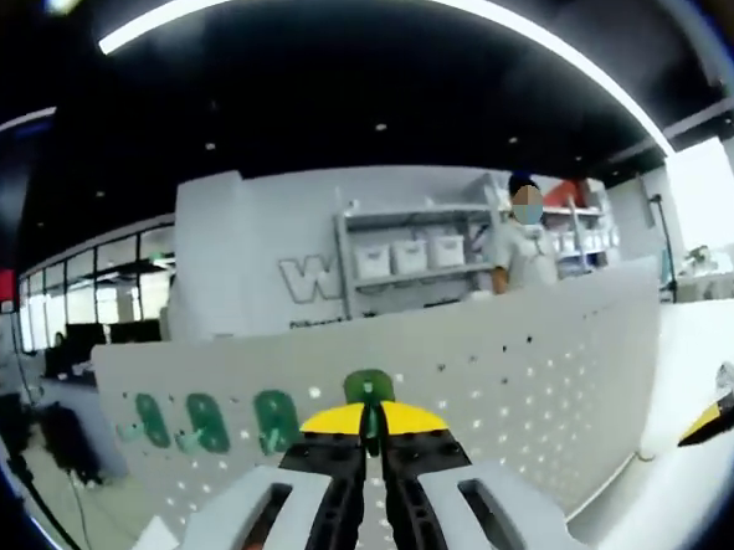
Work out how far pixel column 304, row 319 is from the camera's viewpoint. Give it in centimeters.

It's 251.2 cm away.

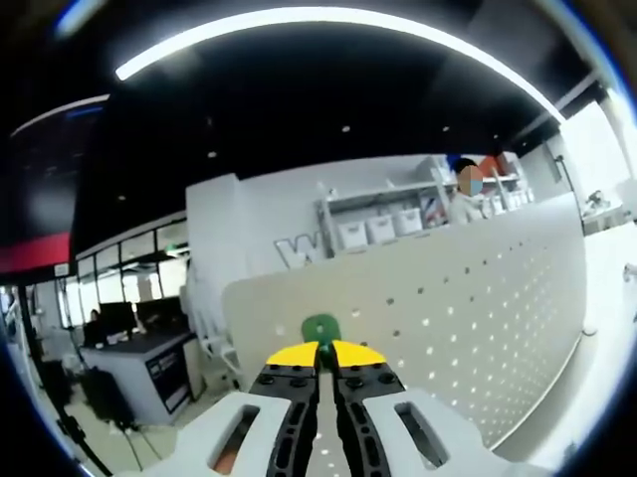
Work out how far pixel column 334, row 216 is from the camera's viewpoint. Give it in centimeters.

It's 265.8 cm away.

